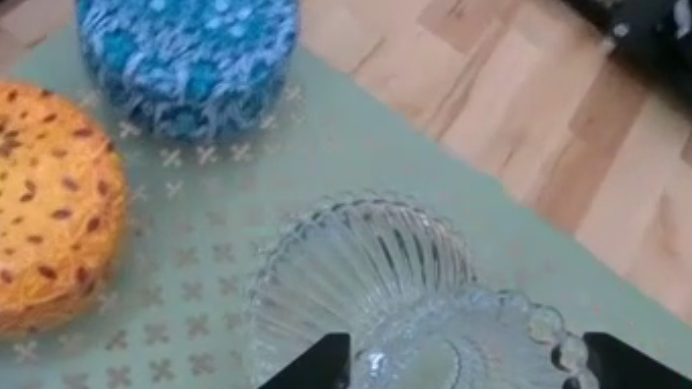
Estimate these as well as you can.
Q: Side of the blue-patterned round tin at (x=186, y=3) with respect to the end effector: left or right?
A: Left.
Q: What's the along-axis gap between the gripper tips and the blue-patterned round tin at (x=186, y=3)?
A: 4.4 in.
